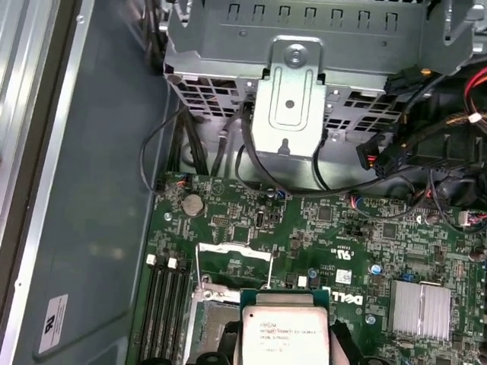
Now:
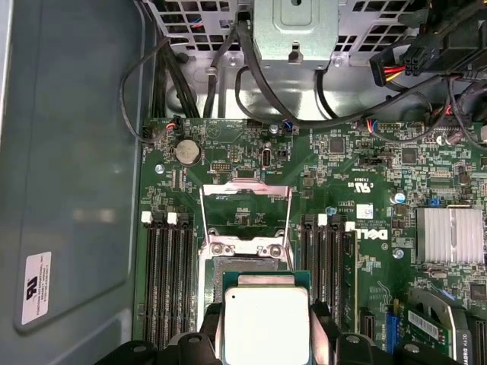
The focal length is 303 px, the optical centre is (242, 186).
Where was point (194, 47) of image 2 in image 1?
[209, 113]
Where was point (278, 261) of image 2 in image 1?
hidden
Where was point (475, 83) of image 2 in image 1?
[451, 176]
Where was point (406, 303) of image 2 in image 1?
out of view
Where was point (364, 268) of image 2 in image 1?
hidden
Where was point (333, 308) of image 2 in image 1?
hidden
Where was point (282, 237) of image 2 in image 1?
hidden
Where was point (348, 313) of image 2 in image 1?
out of view
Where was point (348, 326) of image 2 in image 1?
out of view
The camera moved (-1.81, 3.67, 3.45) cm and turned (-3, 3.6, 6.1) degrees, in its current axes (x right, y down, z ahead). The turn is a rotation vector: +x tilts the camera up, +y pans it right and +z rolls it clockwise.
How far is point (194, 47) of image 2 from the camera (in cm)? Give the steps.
Same point in image 1: (209, 113)
Lens distortion: small
Without the rotation = (209, 113) rotated by (3, -3.6, -6.1) degrees = (180, 100)
Shift in y = 100 − 47 = 53 px
Pixels from centre = 100 − 186 = -86 px
Depth = (focal length × move down − pixels from centre × move ahead) / shift = (303 × 3.67 − (-86) × 3.45) / 53 = (1112.01 − (-296.7)) / 53 = 1408.71 / 53 = 26.6 cm
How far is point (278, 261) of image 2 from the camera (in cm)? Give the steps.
Same point in image 1: hidden, so can't triangulate
Estimated depth ≈ 23.7 cm
